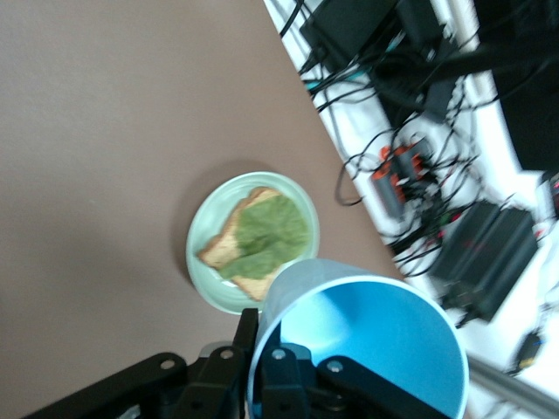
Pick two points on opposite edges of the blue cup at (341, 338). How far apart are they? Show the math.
Physical size ≈ 8.0 cm
Edges: (257, 338), (457, 339)
Size in pixels = sqrt((457 - 257)^2 + (339 - 338)^2) = 200 px
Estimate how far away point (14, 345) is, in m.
0.352
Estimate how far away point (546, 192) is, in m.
1.020
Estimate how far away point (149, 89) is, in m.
0.389
